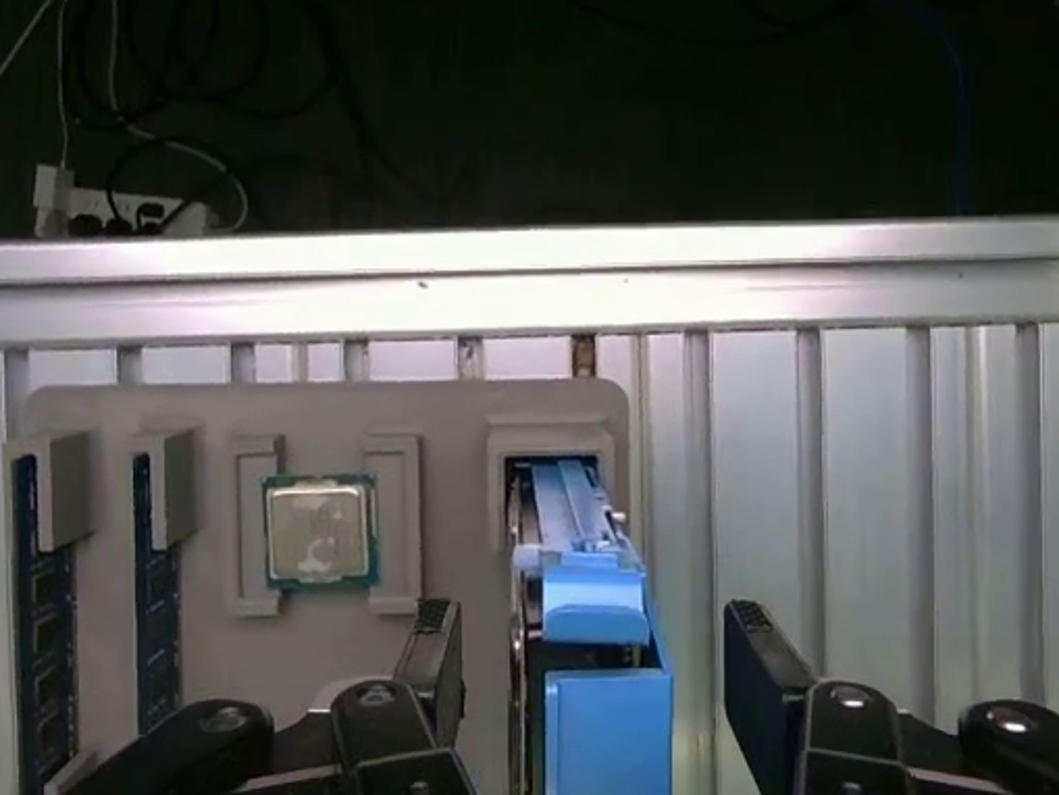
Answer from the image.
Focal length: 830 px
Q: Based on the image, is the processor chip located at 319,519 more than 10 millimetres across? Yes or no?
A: Yes
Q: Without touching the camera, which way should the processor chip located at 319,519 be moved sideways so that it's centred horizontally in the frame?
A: Right
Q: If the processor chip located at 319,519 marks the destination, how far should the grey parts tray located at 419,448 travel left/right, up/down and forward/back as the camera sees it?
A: 32 millimetres left, 22 millimetres down and 5 millimetres back
